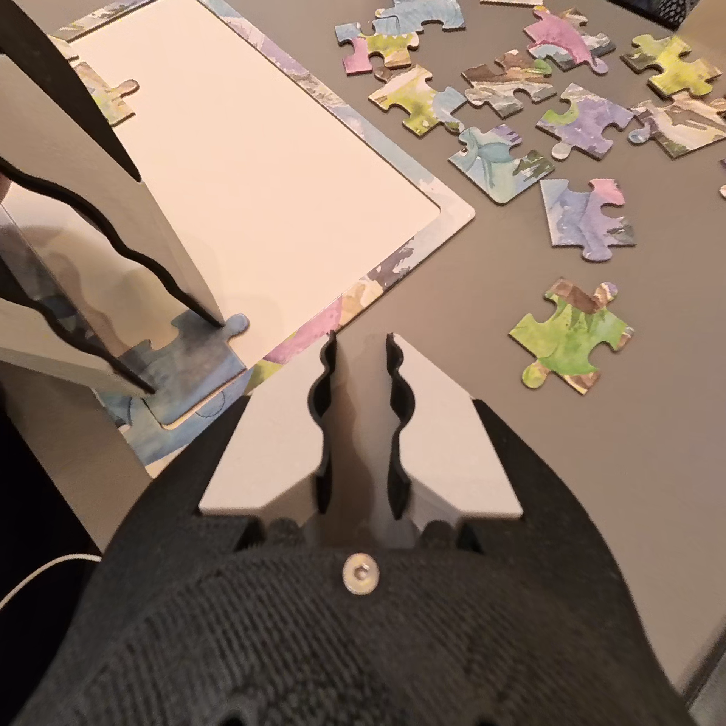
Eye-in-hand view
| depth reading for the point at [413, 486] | 69 millimetres |
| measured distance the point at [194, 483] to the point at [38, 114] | 127 millimetres |
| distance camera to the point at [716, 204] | 178 millimetres |
